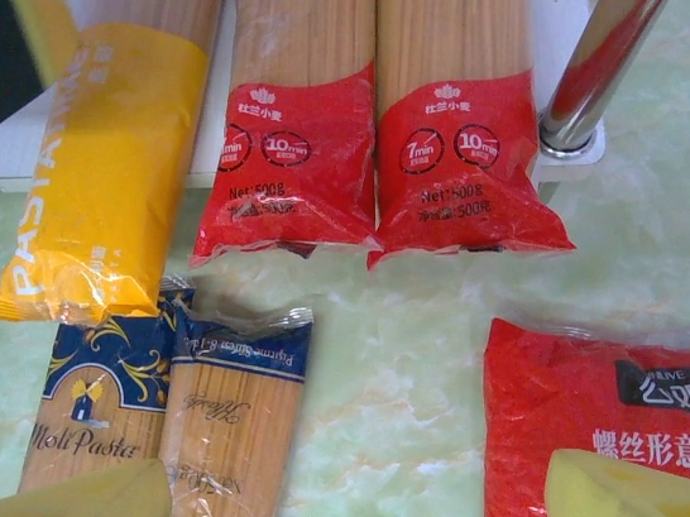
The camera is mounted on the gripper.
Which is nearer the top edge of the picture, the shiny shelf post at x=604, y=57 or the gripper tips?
the shiny shelf post at x=604, y=57
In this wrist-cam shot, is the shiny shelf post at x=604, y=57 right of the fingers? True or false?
true
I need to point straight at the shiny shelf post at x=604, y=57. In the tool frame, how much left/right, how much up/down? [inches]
3.6 inches right and 2.9 inches up
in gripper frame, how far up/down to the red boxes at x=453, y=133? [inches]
1.8 inches up
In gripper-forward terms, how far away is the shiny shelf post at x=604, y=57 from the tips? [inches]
5.0 inches
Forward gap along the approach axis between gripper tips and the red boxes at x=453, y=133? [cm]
13.6 centimeters
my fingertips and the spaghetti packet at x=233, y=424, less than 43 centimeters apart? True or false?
true
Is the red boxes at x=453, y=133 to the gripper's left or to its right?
right
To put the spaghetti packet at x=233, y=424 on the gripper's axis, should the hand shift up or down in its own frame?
down
